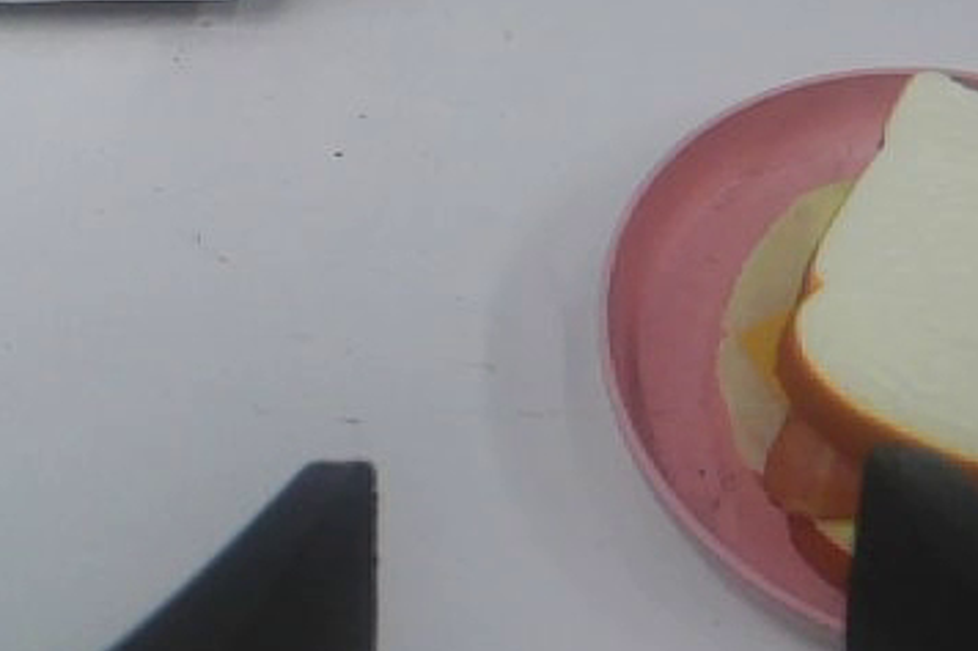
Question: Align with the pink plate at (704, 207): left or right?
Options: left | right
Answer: right

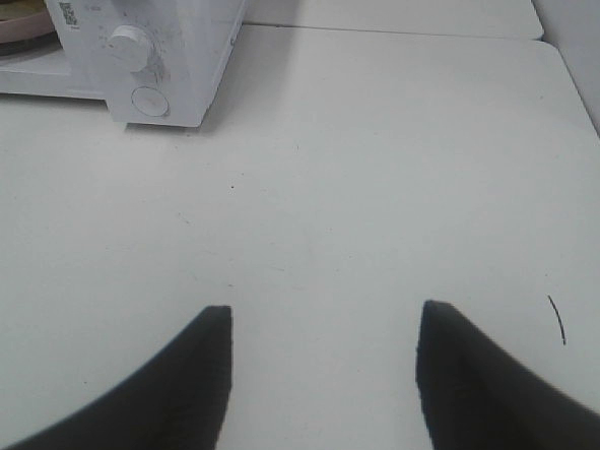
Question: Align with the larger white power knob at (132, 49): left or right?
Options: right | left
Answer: left

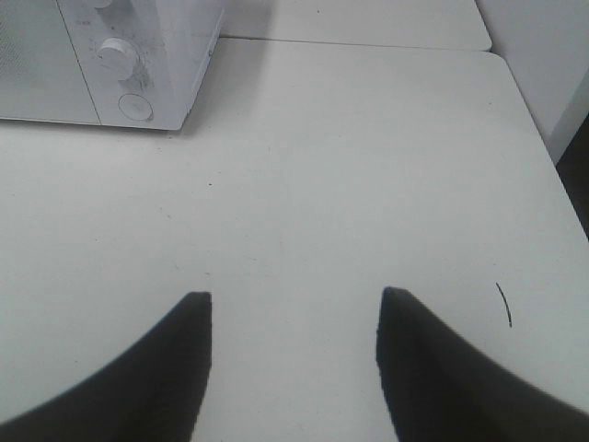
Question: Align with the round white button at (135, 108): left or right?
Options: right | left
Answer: left

